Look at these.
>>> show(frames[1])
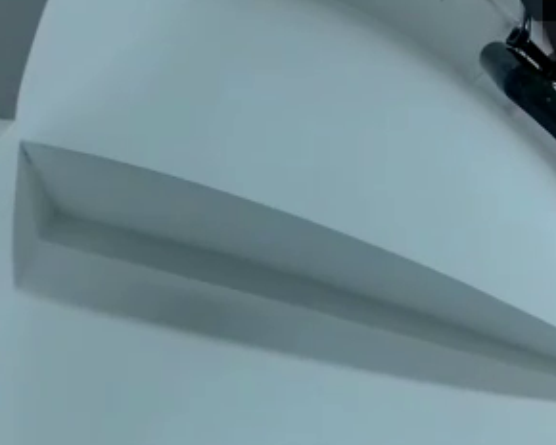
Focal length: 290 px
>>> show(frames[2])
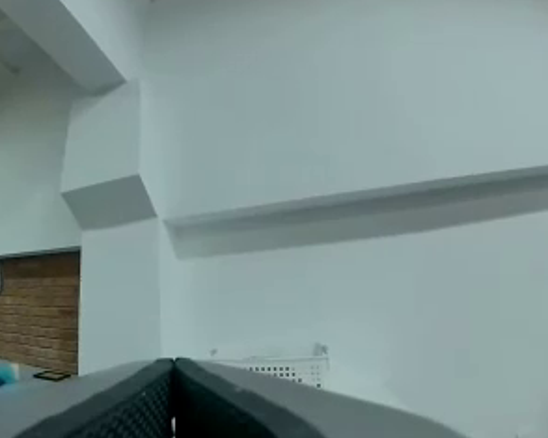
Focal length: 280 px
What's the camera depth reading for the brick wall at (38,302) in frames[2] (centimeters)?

106.5cm.

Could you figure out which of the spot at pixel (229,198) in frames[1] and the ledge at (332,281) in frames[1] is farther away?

The ledge at (332,281) in frames[1].

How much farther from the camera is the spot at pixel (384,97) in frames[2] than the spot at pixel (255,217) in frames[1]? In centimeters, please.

69.5cm.

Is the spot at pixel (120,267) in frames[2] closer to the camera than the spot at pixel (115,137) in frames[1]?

No.

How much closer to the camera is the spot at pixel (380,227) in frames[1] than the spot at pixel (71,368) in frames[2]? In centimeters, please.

55.1cm.

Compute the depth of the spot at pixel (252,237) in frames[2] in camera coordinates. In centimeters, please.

113.4cm.

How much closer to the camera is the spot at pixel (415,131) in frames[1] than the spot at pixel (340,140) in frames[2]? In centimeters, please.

37.8cm.

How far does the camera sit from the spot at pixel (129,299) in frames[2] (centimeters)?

89.8cm.

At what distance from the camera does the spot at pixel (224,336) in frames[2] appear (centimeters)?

103.0cm.

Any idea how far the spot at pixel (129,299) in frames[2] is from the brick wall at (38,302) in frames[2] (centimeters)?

70.3cm.

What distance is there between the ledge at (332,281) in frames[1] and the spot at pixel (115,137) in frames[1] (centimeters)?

39.0cm.

